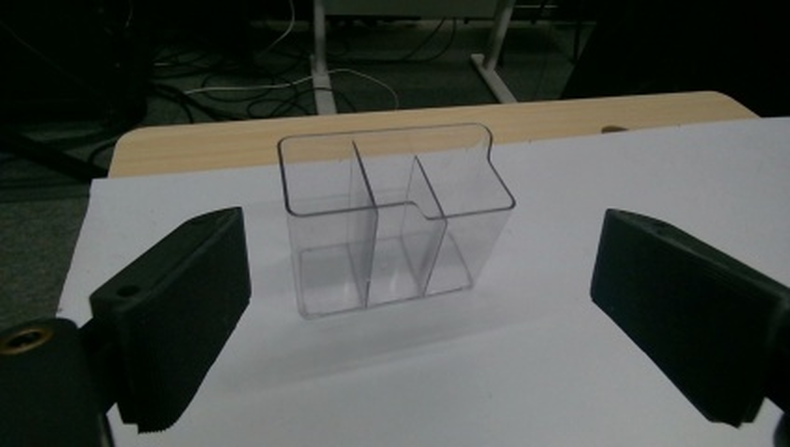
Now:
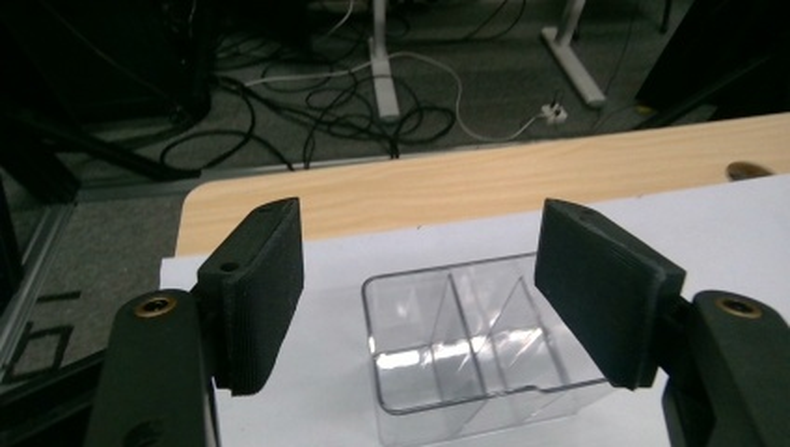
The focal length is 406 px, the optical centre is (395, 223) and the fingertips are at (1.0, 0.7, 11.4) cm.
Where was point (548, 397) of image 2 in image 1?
[432, 229]
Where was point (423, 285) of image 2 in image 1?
[332, 150]
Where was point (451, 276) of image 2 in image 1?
[355, 143]
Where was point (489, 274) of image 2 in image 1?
[388, 146]
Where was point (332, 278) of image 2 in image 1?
[260, 194]
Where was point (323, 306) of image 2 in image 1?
[252, 215]
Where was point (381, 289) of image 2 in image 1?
[294, 146]
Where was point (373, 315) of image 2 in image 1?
[287, 171]
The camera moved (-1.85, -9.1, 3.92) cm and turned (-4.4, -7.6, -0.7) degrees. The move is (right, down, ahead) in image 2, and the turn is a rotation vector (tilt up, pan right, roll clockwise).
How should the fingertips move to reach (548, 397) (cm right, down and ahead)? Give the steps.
Same point in image 1: (432, 229)
Lens distortion: small
With the camera's turn undone = (432, 229) rotated by (4.4, 7.6, 0.7) degrees = (488, 198)
Disparity in y = 198 - 397 = -199 px
Pixels from centre = 198 - 223 = -25 px
Depth = (focal length * move down - pixels from centre * move ahead) / disparity = (406 * (-9.1) - (-25) * 3.92) / (-199) = (-3694.6 - (-98)) / (-199) = -3596.6 / (-199) = 18.1 cm
Right of the camera = (x - centre x) * depth / focal length = (548 - 395) * 18.1 / 406 = 6.8 cm
Down from the camera = (y - centre y) * depth / focal length = (397 - 223) * 18.1 / 406 = 7.8 cm
From the fingertips = (right, down, depth) - fingertips = (6.8, 7.8, 18.1) - (1.0, 0.7, 11.4) = (5.8, 7.1, 6.7) cm
Is that point where the fingertips would close? no
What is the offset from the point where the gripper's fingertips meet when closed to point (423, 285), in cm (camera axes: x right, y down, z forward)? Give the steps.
Same point in image 1: (332, 150)
Lens distortion: small
With the camera's turn undone = (332, 150) rotated by (4.4, 7.6, 0.7) degrees = (387, 118)
Disparity in y = 118 - 285 = -167 px
Pixels from centre = 118 - 223 = -105 px
Depth = (focal length * move down - pixels from centre * move ahead) / disparity = (406 * (-9.1) - (-105) * 3.92) / (-167) = (-3694.6 - (-411.6)) / (-167) = -3283 / (-167) = 19.7 cm
Right of the camera = (x - centre x) * depth / focal length = (423 - 395) * 19.7 / 406 = 1.4 cm
Down from the camera = (y - centre y) * depth / focal length = (285 - 223) * 19.7 / 406 = 3.0 cm
From the fingertips = (right, down, depth) - fingertips = (1.4, 3.0, 19.7) - (1.0, 0.7, 11.4) = (0.4, 2.3, 8.3) cm
Is that point where the fingertips would close? no
